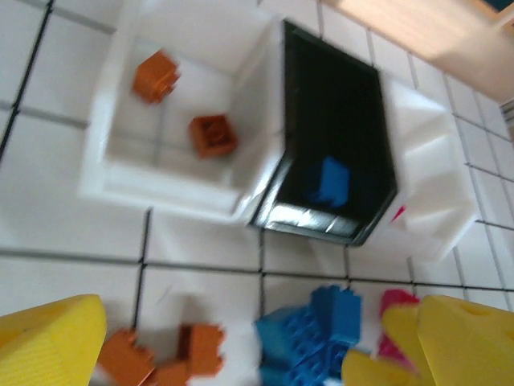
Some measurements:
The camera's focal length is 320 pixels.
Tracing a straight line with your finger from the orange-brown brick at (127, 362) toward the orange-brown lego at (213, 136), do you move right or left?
right

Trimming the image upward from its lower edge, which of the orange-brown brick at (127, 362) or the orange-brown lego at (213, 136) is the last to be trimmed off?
the orange-brown lego

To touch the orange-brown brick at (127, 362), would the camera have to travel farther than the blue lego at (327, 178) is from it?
no

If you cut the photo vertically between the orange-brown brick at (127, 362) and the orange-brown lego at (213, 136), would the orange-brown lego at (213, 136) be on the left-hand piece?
no

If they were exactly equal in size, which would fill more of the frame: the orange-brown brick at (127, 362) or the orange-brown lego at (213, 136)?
the orange-brown brick

